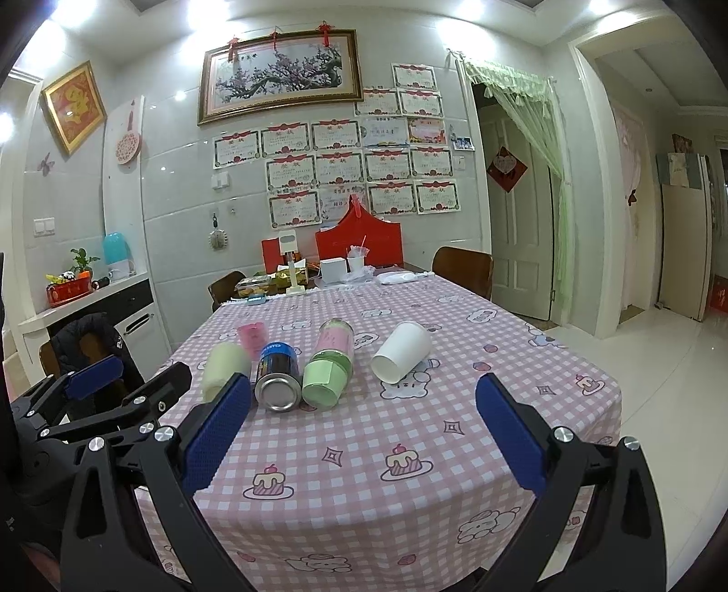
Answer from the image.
Find the real distance, not the image one, between the green bottle at (328,365) and point (239,153). Answer in m.

1.428 metres

Tell me the distance from the camera to point (521,426). Answer in m.

0.075 metres

How far is the pink checkered tablecloth at (364,455) from where the picture was taken? Answer in m.

0.273 metres

Is it point (199,399) or point (564,298) that's farther from the camera?

point (564,298)

camera to the green bottle at (328,365) longer than camera to point (153,438)? (Y/N)

Y

Estimate depth: point (239,153). Answer in m.

1.297 metres

Depth of point (217,183) from the viewer? Answer in m.

1.315 metres

How far does the camera sit from point (261,95)? Answer in m.

1.214 metres

